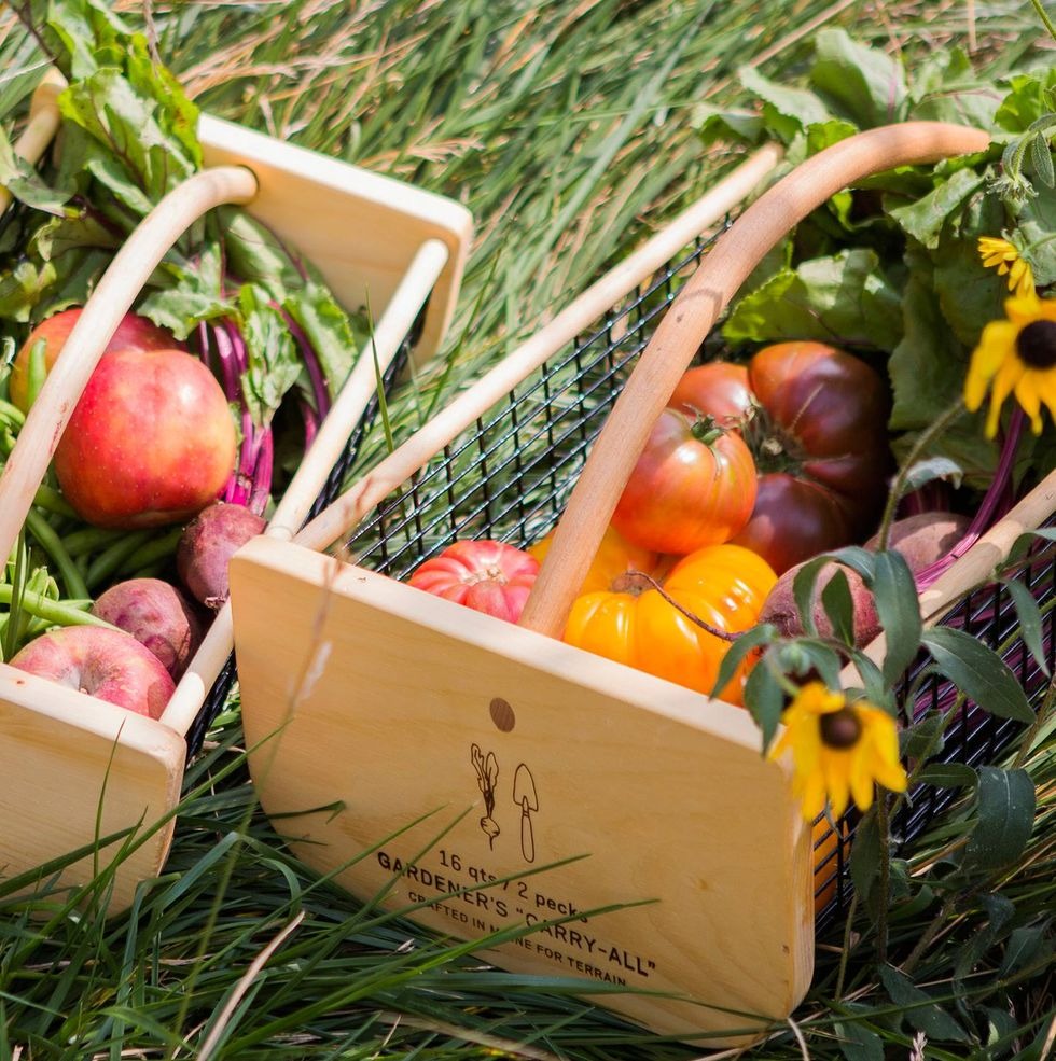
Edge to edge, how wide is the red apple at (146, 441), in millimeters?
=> I'd estimate 90 mm.
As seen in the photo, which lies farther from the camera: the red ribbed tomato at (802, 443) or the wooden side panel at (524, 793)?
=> The red ribbed tomato is further away.
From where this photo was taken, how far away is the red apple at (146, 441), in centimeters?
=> Around 97.0 cm.
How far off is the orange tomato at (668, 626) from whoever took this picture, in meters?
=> I'd say 0.855 m.
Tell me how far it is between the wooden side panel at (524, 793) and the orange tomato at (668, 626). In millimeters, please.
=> Around 109 mm, point to point.
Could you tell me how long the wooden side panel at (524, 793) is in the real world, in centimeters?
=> Approximately 24.6 cm.
